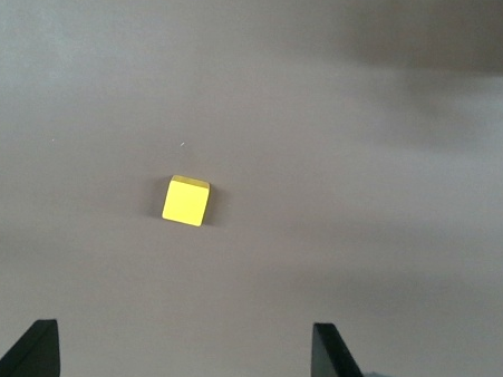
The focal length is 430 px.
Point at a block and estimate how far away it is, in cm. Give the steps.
Position in the image: (186, 200)
Endpoints: (181, 222), (191, 179)
Size in pixels = √((191 - 181)² + (222 - 179)²) = 44 px
True size ≈ 5.6 cm
Depth = focal length × true size / size in pixels = 430 × 5.6 / 44 = 54.7 cm
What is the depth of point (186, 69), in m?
0.566
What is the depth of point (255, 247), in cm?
59.8
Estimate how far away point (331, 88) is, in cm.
56.6
